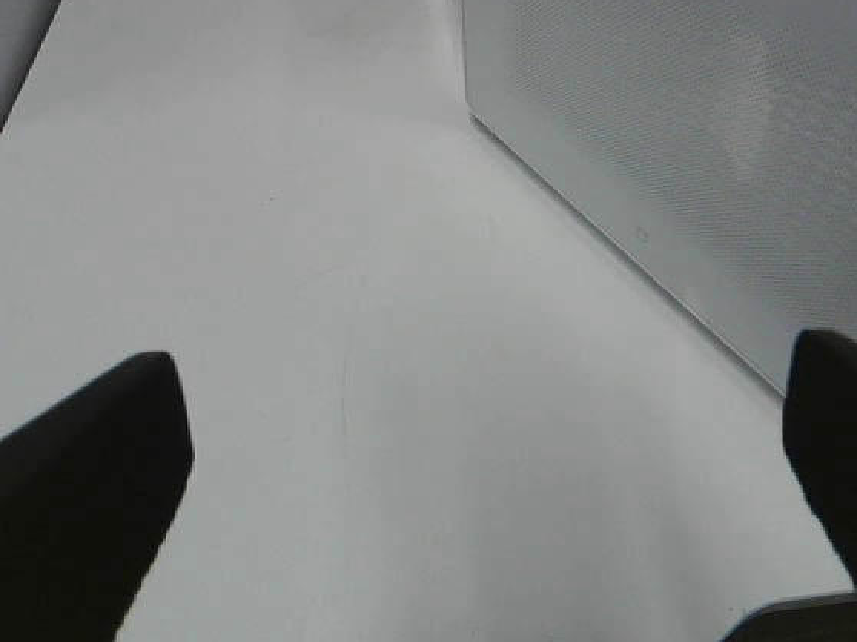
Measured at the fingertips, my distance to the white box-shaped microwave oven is 244 mm.
